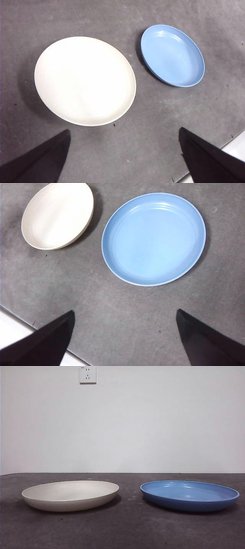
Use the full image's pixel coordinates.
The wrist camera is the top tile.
Operator: What move do the gripper fingers need, in their own frame, to reach the pale strip at (229,147)? (Unit: cm)
Robot: right: 26.3, down: 21.5, forward: 25.9
Operator: Does reaching the blue plate at (173,55) mean moving the hand left or right?
Robot: right
Operator: Along the approach direction, how far is the blue plate at (173,55) past the fingertips? (Unit: cm) Just the number.
Robot: 40.5
